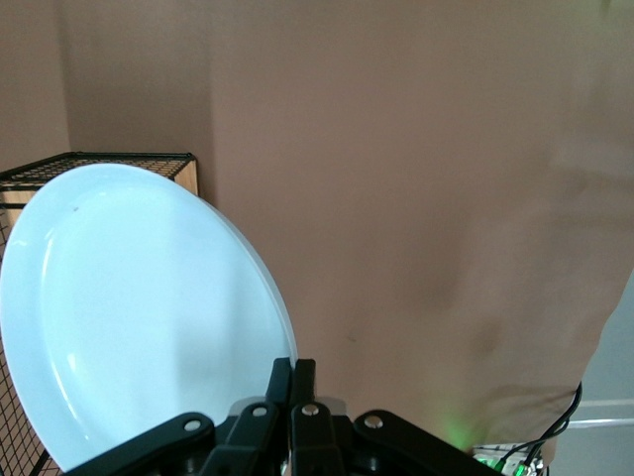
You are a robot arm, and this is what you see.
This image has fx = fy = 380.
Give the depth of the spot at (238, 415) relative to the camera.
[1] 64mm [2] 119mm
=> 2
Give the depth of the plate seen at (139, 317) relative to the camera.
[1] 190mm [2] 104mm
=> 1
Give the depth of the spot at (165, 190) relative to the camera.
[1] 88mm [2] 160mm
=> 2
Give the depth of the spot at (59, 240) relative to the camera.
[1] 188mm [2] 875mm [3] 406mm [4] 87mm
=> 1
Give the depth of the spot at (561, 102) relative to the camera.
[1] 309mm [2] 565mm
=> 2
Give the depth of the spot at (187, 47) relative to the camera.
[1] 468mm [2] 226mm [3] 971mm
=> 1
